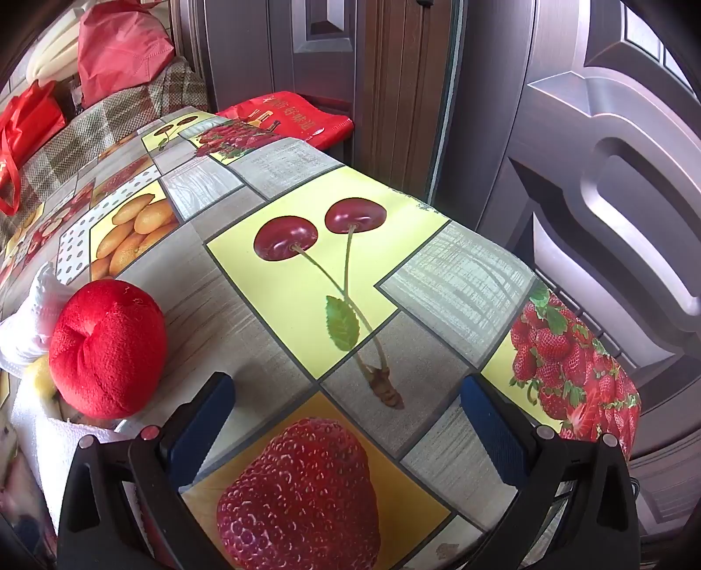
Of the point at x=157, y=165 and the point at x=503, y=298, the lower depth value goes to the point at x=503, y=298.
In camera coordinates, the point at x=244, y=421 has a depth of 0.099 metres.
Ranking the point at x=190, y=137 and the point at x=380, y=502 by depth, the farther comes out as the point at x=190, y=137.
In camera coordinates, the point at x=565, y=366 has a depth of 0.106 metres.
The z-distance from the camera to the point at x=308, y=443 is 0.094 metres.
